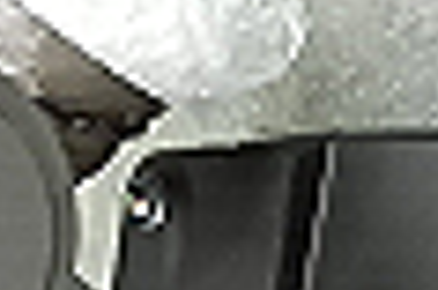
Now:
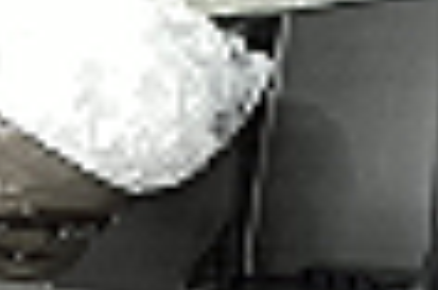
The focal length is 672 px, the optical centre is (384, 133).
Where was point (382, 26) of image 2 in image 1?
[431, 168]
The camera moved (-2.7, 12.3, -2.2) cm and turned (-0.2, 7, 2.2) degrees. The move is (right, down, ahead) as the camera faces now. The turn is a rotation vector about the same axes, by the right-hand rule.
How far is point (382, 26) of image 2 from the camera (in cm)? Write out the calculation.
In image 1: (431, 168)
Lens distortion: small
Corrected for the turn = (431, 168) rotated by (0.2, -7, -2.2) degrees = (350, 165)
Shift in y = 165 - 26 = 139 px
Pixels from centre = 165 - 133 = 32 px
Depth = (focal length * move down - pixels from centre * move ahead) / shift = (672 * 12.3 - 32 * (-2.2)) / 139 = (8265.6 - (-70.4)) / 139 = 8336 / 139 = 60.0 cm
